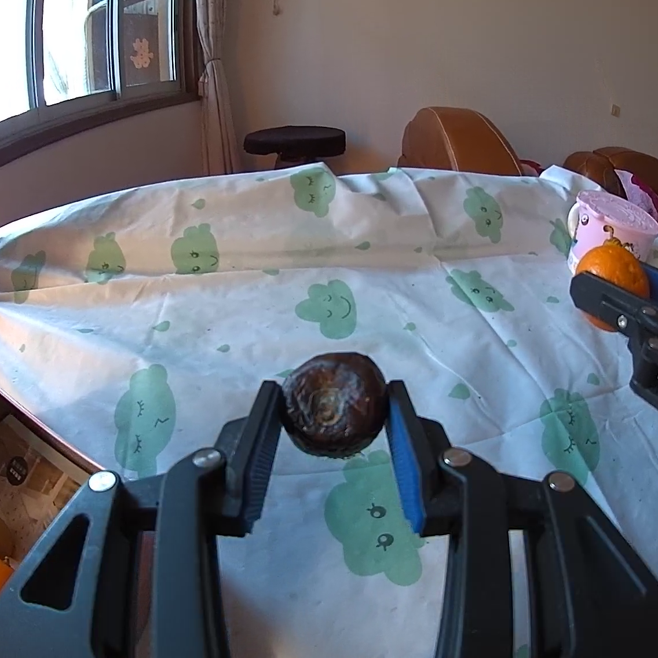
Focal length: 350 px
**Is the width of the round dark-brown fruit near (x=334, y=406) above 70 millimeters?
A) No
B) Yes**
A

**Estimate the real-world distance between the cloud-print cloth-covered worktop near (x=238, y=322) and the round dark-brown fruit near (x=334, y=406).
A) 326 millimeters
B) 154 millimeters**
B

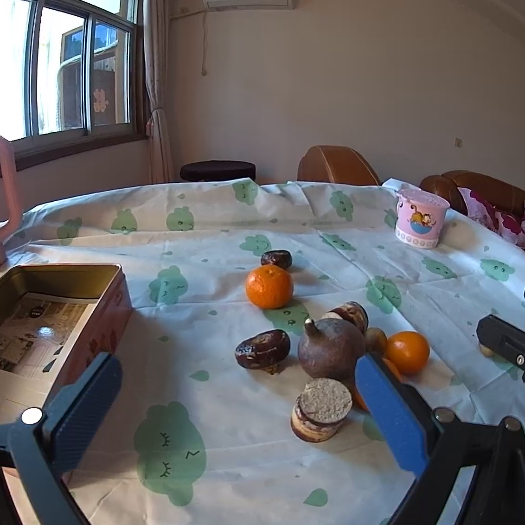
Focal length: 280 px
**Is the width of the dark date near (x=262, y=348) above 20 millimeters?
A) Yes
B) No**
A

**Estimate the real-world distance between the stem near (x=310, y=329) and the open pink tin near (x=14, y=328).
A) 27 millimeters
B) 285 millimeters
C) 60 millimeters
D) 131 millimeters**
B

